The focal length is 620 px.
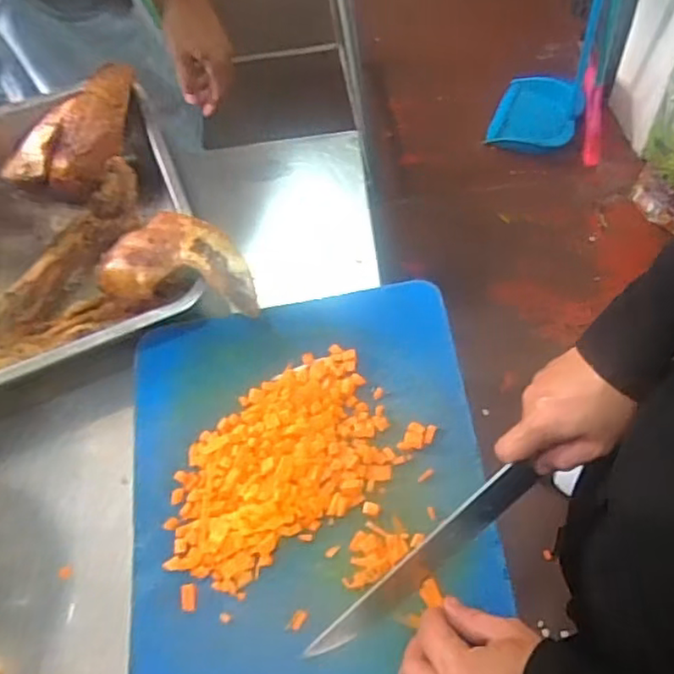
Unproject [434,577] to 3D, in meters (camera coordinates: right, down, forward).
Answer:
(0.082, 0.191, 0.492)

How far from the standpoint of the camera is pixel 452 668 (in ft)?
1.320

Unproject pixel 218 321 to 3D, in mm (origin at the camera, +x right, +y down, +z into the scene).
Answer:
(-107, -16, 631)

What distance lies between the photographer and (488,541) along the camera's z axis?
0.501 metres

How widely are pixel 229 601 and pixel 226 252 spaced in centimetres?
29.4

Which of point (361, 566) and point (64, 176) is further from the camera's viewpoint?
point (64, 176)

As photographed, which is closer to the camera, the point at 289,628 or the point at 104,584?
the point at 289,628

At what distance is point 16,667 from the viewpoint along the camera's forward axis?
2.041 ft

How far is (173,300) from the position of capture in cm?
62.9

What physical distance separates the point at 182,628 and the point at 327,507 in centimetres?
13.9

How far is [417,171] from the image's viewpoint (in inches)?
67.89

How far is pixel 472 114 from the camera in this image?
5.972 ft

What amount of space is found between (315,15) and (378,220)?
2.161 feet

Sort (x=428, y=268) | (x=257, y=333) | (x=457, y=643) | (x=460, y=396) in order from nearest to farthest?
(x=457, y=643) → (x=460, y=396) → (x=257, y=333) → (x=428, y=268)

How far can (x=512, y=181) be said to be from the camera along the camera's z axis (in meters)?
1.694

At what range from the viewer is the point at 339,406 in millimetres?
575

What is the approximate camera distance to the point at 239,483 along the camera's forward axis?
555 mm

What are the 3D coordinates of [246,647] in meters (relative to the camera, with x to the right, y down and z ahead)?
(-0.063, 0.238, 0.503)

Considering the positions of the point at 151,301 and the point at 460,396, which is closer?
the point at 460,396

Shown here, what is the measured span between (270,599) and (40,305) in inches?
14.71

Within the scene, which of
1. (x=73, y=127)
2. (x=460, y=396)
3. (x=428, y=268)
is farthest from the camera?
(x=428, y=268)

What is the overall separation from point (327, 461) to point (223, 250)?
0.212m

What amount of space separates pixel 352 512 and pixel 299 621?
0.090m
